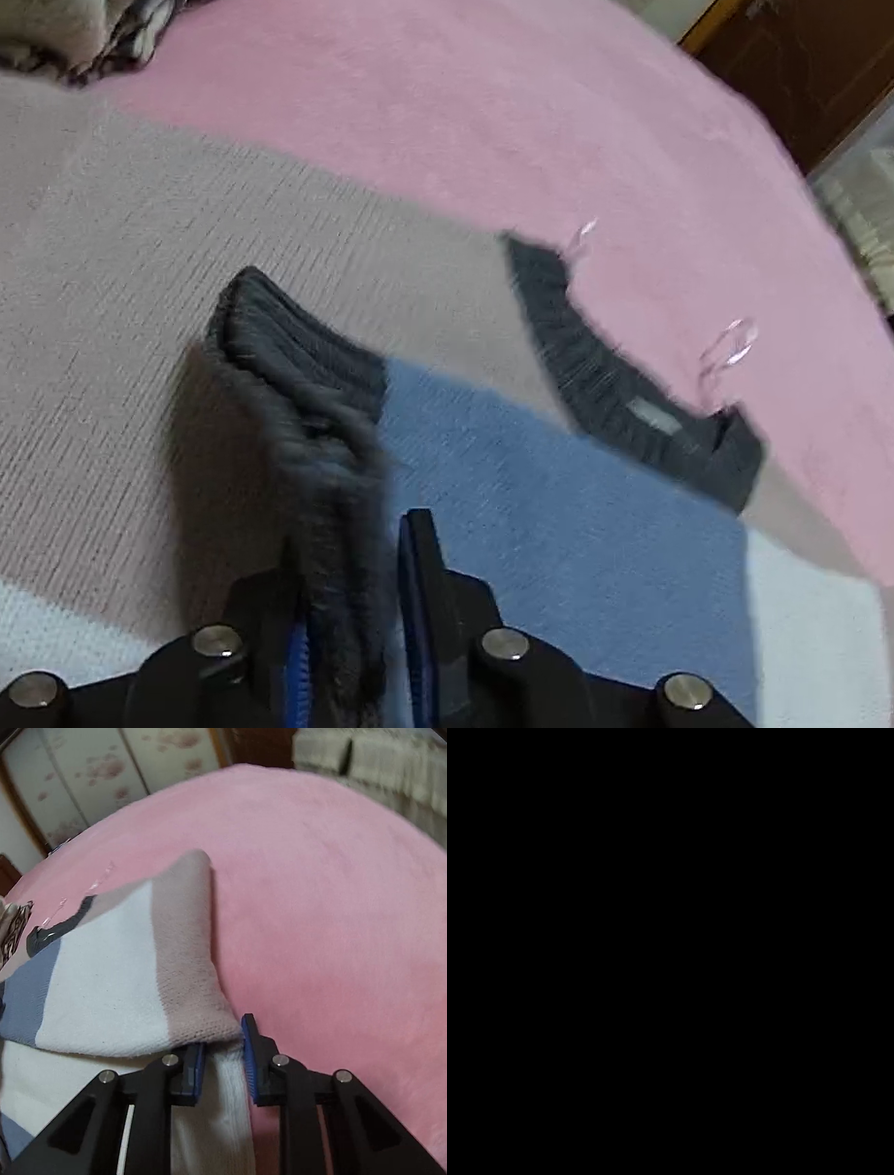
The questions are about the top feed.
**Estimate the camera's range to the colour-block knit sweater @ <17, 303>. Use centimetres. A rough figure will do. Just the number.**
11

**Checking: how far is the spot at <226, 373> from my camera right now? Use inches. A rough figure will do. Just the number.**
5

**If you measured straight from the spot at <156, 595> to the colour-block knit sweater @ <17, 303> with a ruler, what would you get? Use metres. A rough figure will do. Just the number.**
0.07

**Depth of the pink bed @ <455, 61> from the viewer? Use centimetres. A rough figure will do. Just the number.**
34

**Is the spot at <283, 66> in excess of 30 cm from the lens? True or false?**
False

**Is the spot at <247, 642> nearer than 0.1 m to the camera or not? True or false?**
True

